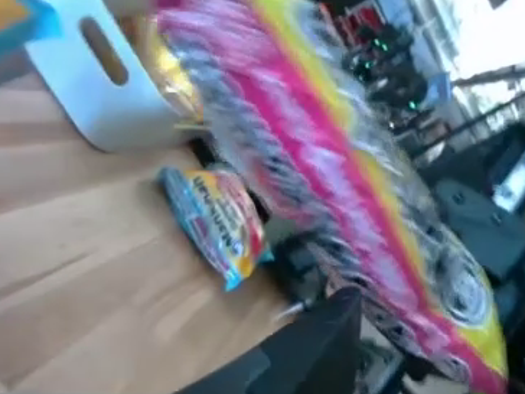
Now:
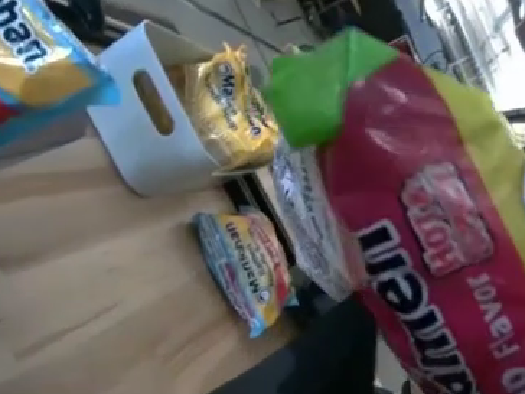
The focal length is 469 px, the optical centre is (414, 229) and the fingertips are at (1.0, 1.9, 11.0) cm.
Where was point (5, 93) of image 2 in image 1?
out of view
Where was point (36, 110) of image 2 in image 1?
out of view
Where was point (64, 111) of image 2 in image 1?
[1, 49]
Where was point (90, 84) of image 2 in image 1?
[27, 15]
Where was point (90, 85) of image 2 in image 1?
[27, 17]
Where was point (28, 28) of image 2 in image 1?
out of view
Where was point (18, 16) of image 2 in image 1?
out of view
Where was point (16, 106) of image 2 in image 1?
out of view
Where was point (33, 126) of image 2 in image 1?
out of view
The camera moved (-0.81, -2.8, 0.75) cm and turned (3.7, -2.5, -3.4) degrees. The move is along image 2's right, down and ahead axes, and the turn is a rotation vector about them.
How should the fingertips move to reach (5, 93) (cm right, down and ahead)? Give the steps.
Match in image 1: out of view, so can't triangulate
Depth by eye ≈ 23.1 cm
Right of the camera ≈ -20.4 cm
Down from the camera ≈ -6.8 cm
Offset = (right, down, depth) - fingertips = (-20.4, -6.8, 23.1) - (1.0, 1.9, 11.0) = (-21.4, -8.7, 12.1) cm
Between the fingers? no
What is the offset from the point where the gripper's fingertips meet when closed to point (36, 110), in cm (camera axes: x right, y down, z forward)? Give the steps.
Match in image 1: out of view, so can't triangulate
Depth by eye ≈ 24.3 cm
Right of the camera ≈ -19.8 cm
Down from the camera ≈ -6.2 cm
Offset = (right, down, depth) - fingertips = (-19.8, -6.2, 24.3) - (1.0, 1.9, 11.0) = (-20.8, -8.1, 13.3) cm
Between the fingers? no
